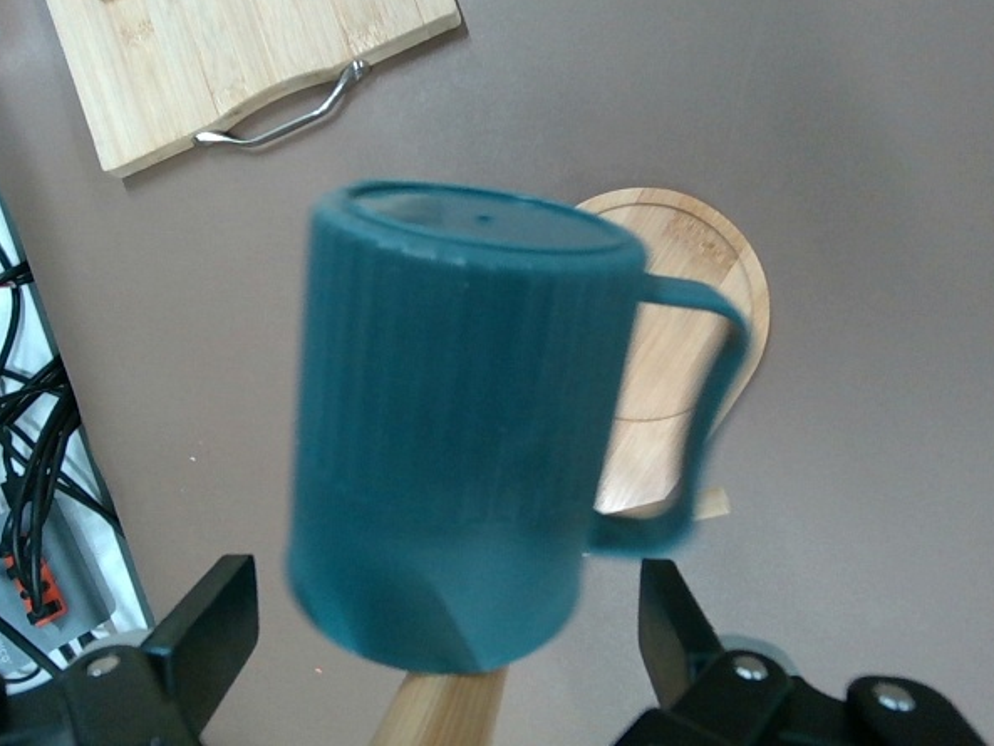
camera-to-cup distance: 0.121 m
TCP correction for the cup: 0.007 m to the right and 0.072 m up
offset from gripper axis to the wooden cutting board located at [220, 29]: 0.151 m to the left and 0.235 m up
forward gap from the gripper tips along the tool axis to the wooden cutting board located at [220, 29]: 0.244 m
